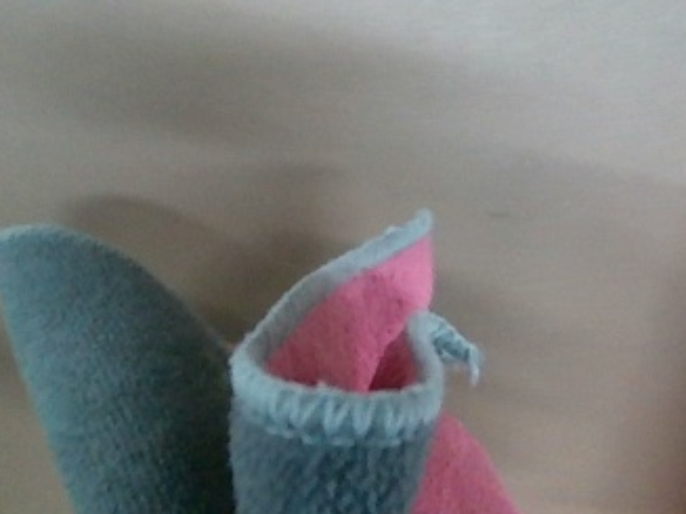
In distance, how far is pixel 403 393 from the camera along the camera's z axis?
93 mm

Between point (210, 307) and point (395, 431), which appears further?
point (210, 307)

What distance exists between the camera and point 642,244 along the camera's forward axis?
29.8 centimetres

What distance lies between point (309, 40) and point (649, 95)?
123 mm

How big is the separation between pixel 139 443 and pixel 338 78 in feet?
0.50

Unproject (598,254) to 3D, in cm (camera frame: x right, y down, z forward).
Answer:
(9.7, -0.1, 30.0)

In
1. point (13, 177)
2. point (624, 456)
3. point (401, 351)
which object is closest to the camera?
point (401, 351)

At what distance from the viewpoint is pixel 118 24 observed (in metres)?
0.28

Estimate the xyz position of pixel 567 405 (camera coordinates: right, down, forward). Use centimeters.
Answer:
(8.9, 5.8, 31.9)

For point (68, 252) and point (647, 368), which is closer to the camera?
point (68, 252)

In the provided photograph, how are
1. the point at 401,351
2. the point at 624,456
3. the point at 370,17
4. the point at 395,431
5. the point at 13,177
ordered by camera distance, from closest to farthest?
1. the point at 395,431
2. the point at 401,351
3. the point at 370,17
4. the point at 13,177
5. the point at 624,456

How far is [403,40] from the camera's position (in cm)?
27.8

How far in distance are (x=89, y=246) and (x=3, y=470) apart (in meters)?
0.14

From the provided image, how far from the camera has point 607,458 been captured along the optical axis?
326 millimetres

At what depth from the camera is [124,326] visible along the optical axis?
0.669ft

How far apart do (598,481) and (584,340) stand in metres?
0.06

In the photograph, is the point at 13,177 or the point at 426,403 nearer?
the point at 426,403

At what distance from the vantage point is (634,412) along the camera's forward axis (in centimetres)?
31.9

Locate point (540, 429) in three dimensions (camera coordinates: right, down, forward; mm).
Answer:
(78, 68, 322)

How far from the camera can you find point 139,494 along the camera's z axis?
16.9 centimetres

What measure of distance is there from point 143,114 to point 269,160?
0.05 meters

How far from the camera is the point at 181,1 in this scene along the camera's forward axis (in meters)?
0.28

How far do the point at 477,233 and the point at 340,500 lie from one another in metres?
0.21
